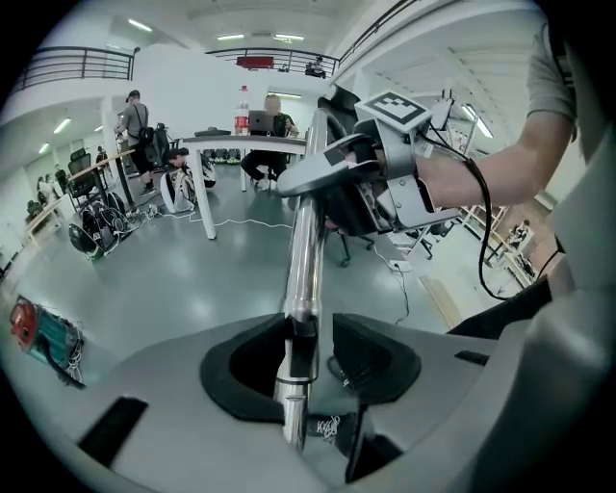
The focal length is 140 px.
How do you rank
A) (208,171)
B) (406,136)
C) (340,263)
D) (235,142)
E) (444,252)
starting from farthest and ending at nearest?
(444,252)
(208,171)
(340,263)
(235,142)
(406,136)

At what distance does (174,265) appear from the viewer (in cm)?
82.1

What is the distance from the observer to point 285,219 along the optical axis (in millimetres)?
1476

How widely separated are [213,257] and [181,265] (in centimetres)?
24.3

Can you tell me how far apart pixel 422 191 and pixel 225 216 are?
1582mm

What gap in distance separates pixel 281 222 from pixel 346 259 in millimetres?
726

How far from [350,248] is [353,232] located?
111.4 centimetres

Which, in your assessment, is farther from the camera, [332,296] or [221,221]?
[221,221]

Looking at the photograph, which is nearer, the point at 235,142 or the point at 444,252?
the point at 235,142

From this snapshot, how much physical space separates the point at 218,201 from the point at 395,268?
2.02 metres

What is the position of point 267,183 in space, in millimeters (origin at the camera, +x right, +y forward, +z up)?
(-626, 2063, 906)

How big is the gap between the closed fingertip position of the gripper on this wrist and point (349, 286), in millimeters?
921

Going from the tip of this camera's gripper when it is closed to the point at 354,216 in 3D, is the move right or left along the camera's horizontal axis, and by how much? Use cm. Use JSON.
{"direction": "right", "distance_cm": 5.0}

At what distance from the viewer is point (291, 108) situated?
152.22 inches

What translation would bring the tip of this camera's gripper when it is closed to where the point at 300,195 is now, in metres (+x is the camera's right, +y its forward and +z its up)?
(-0.017, 0.048, 0.106)

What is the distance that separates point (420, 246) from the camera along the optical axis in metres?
2.02

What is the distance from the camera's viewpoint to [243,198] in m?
1.70

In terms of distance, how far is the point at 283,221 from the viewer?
1.43m

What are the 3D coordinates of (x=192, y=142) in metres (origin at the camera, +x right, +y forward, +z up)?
(-0.670, 0.610, 0.584)

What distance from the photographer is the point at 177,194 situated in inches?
45.56

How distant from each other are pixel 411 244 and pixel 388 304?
1438mm

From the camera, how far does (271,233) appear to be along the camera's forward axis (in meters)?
1.26

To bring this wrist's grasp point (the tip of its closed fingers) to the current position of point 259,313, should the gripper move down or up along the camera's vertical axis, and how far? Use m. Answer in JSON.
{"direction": "down", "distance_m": 0.326}

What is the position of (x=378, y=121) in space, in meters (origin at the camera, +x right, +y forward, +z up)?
(0.067, 0.106, 0.116)

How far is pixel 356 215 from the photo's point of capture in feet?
0.58

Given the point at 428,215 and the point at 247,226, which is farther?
the point at 247,226

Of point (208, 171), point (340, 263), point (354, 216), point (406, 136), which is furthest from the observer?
point (208, 171)
